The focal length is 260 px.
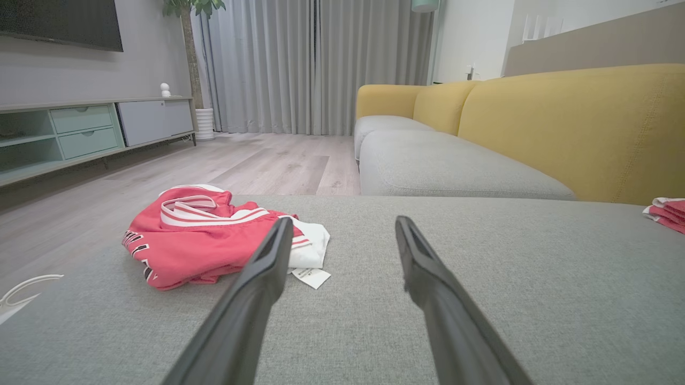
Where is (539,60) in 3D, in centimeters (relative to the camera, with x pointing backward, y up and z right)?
(-137.6, 78.7, 107.0)

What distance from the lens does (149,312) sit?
0.778 feet

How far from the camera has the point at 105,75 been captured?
2015 millimetres

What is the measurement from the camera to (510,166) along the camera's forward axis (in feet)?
2.826

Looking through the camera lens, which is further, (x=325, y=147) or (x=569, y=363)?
(x=325, y=147)

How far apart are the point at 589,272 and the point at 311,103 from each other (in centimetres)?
367.7

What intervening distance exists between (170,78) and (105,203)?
2044 mm

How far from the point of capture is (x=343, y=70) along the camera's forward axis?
3424mm

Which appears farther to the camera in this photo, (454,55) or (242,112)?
(242,112)

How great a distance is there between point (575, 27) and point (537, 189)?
56.01 inches

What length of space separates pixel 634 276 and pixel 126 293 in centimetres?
55.6

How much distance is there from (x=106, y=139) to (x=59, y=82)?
20.64 inches

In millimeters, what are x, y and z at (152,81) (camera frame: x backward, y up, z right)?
(-2505, 1218, -1870)

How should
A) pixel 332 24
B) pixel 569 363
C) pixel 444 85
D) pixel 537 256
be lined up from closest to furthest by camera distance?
pixel 569 363
pixel 537 256
pixel 444 85
pixel 332 24

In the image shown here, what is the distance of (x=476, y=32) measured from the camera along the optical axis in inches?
81.46

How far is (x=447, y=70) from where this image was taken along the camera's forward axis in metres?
2.685

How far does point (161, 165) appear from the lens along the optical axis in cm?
204.2

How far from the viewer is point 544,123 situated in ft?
2.983

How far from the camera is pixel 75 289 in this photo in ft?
0.897

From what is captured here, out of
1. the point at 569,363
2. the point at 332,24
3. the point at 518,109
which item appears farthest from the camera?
the point at 332,24

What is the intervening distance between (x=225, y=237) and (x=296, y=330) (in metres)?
0.133

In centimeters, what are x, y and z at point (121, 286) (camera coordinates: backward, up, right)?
(-27.4, -8.8, -23.8)

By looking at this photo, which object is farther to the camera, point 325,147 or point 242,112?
point 242,112
